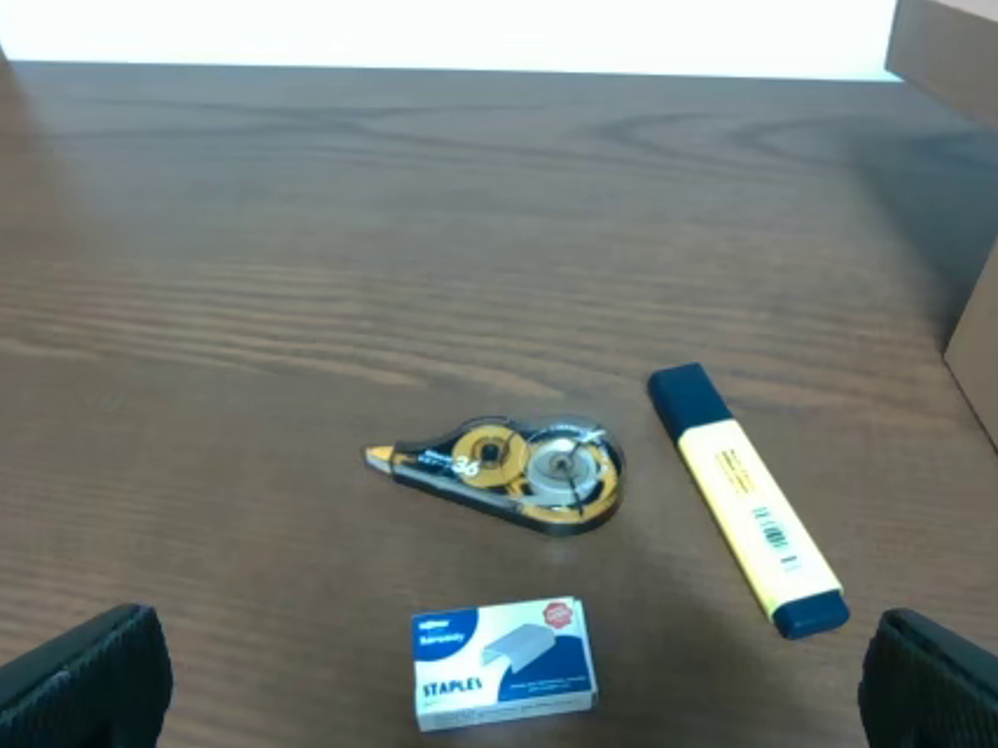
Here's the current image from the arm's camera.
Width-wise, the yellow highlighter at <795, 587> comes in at 0.024 m.
